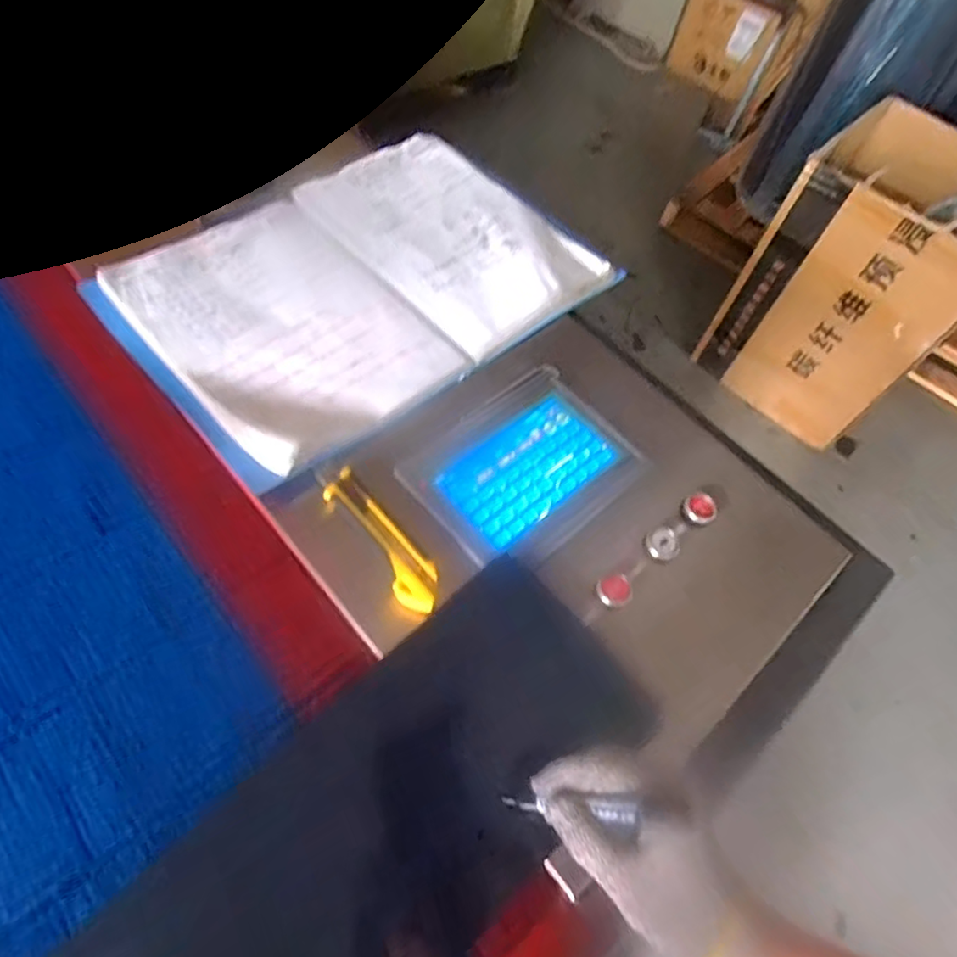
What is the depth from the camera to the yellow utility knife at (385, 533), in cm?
46.8
